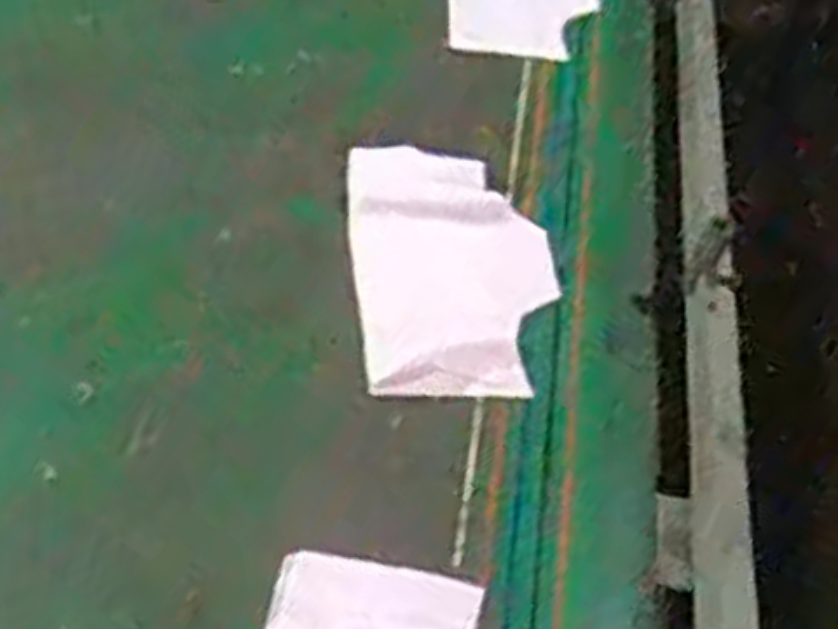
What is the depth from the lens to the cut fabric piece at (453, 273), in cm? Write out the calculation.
Edge pixels: (453, 156), (453, 399)
Actual span parallel to the image plane ≈ 18.2 cm
Span in pixels = 399 − 156 = 243 px
Focal length ≈ 1250 px
Depth = focal length × actual span / span in pixels = 1250 × 18.2 / 243 = 93.6 cm
